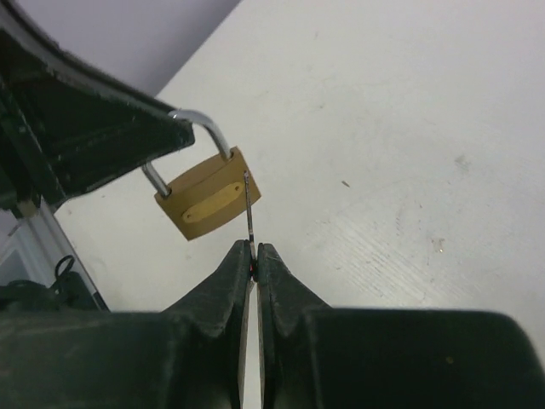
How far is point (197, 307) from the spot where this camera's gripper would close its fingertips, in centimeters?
7.0

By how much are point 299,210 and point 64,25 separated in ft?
1.477

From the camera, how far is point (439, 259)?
1.269ft

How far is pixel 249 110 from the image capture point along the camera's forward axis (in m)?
0.562

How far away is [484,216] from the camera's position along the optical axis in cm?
38.6

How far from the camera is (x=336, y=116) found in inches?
19.60

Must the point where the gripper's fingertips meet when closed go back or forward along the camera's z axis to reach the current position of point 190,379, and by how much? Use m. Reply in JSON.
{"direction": "back", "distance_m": 0.112}

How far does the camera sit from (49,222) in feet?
2.100

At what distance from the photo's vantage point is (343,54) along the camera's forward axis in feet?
1.744

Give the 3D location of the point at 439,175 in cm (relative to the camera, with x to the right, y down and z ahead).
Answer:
(18.7, -3.2, 41.8)

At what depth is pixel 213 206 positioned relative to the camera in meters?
0.253

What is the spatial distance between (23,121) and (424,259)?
369 mm

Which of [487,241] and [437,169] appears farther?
[437,169]

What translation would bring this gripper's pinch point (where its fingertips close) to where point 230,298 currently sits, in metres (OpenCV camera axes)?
(-0.002, 0.004, -0.063)

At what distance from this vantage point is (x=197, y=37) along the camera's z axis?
70.0 centimetres

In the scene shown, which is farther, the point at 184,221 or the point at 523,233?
the point at 523,233

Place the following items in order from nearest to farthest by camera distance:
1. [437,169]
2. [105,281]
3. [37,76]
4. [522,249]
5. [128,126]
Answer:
[37,76] < [128,126] < [522,249] < [437,169] < [105,281]

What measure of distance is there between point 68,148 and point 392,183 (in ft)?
1.150

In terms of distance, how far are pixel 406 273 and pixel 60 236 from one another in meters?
0.553

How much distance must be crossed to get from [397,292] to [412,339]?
386 millimetres

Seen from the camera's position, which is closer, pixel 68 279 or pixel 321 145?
pixel 321 145

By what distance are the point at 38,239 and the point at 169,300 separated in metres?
0.319

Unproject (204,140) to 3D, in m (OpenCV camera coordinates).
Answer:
(-0.106, -0.100, 0.573)

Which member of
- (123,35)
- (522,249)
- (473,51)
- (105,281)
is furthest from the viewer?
(123,35)

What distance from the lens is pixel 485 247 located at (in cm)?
37.5

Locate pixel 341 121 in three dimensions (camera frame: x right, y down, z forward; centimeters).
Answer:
(9.1, -11.0, 49.3)

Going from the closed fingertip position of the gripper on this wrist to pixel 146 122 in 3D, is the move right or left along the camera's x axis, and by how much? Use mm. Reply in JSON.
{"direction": "left", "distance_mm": 61}
